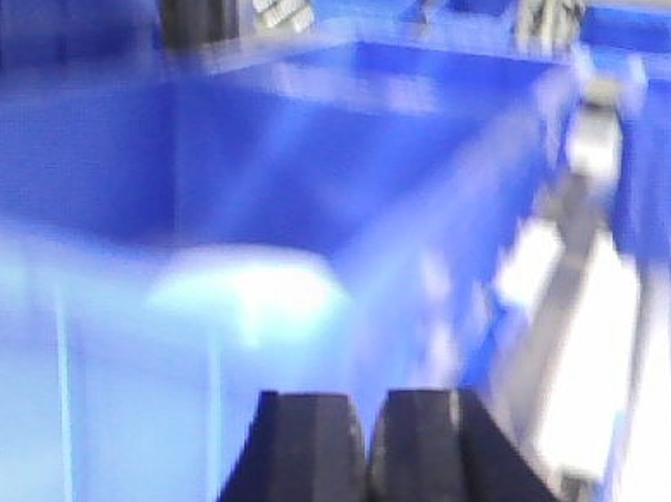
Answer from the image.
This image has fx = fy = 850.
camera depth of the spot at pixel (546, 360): 24.6in
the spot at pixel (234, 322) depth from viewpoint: 11.1in
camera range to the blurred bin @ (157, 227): 30.1in
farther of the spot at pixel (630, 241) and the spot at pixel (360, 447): The spot at pixel (630, 241)
